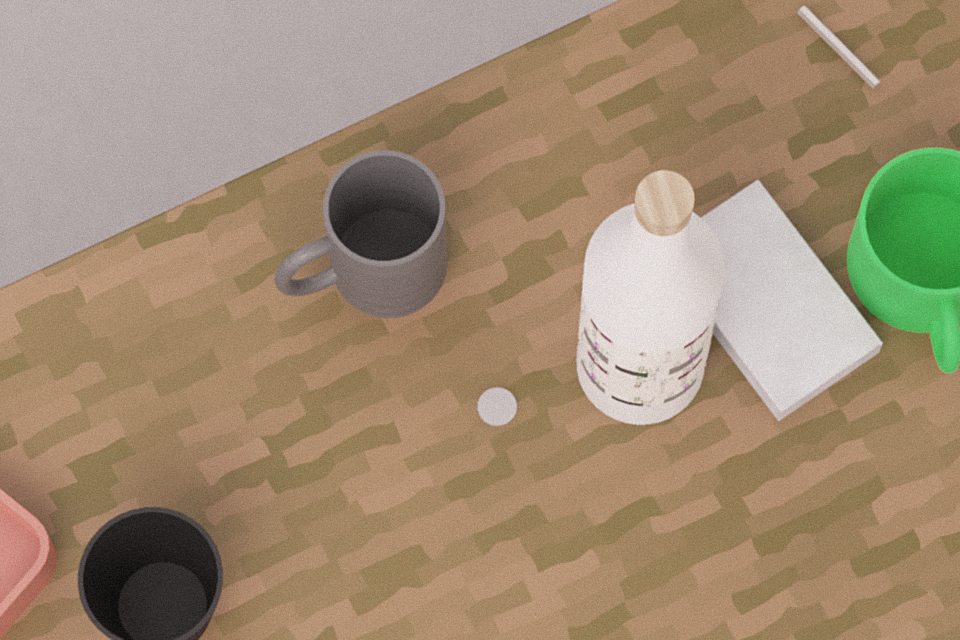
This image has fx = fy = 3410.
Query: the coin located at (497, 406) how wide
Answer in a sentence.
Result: I'd estimate 0.02 m.
